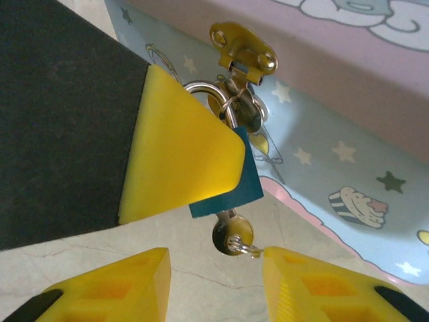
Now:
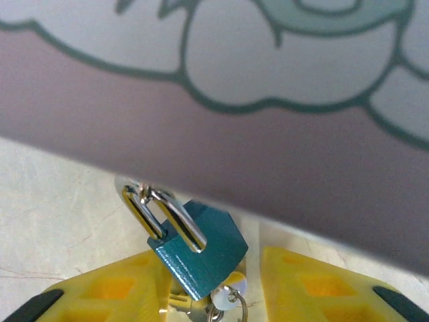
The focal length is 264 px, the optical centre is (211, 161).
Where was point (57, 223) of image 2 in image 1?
[142, 227]
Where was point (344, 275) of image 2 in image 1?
on the gripper
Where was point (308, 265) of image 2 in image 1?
on the gripper
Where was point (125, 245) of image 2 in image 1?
[175, 244]
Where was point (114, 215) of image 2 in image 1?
[171, 226]
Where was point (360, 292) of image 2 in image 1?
on the gripper
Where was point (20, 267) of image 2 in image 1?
[119, 247]
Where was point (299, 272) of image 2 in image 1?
on the gripper
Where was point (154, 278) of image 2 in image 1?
on the gripper
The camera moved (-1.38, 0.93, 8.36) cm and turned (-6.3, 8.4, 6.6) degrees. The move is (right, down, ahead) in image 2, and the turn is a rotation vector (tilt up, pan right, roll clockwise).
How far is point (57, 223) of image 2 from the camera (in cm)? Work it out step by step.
In image 1: (142, 227)
Lens distortion: small
With the camera's turn undone = (142, 227) rotated by (6.3, -8.4, -6.6) degrees = (108, 209)
Disparity in x = 108 − 57 = 51 px
Pixels from centre = 108 − 211 = -103 px
Depth = (focal length × move right − pixels from centre × move ahead) / disparity = (264 × (-1.38) − (-103) × 8.36) / 51 = (-364.32 − (-861.08)) / 51 = 496.76 / 51 = 9.7 cm
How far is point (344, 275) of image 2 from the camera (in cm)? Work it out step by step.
In image 1: it moves with the camera, so can't triangulate
Depth ≈ 6.9 cm
